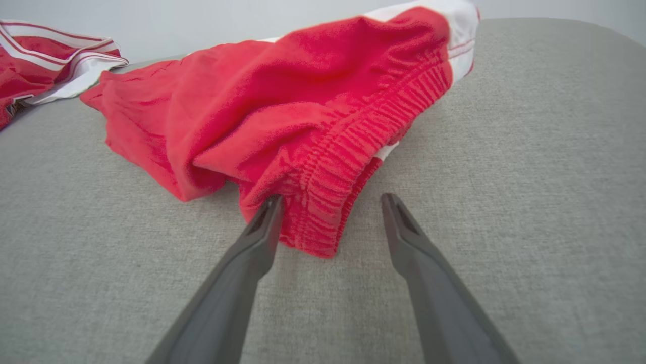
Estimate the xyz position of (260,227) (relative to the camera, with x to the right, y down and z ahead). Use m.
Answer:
(-0.021, 0.016, 0.086)

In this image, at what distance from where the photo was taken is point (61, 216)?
0.528 feet

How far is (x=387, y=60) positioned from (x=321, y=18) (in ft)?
1.376

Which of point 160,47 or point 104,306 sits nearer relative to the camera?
point 104,306

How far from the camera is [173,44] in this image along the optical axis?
0.495 metres

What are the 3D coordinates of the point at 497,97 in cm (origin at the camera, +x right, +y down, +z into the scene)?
(12.8, -6.1, 17.9)

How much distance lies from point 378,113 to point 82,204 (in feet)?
0.662

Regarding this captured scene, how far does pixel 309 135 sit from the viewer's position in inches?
3.69

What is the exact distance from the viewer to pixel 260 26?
0.465 m

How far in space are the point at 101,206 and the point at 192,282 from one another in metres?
0.096

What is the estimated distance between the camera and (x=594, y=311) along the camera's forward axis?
0.094 m

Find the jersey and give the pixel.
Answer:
(45, 56)

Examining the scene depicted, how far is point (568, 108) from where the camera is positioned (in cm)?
16.4

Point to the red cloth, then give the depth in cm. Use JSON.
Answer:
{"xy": [282, 116], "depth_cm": 9.7}

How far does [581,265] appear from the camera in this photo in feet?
0.344

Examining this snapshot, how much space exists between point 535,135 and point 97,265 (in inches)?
10.69

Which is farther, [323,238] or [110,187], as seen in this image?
[110,187]

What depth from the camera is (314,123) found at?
0.092m

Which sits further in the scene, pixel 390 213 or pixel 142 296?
pixel 142 296
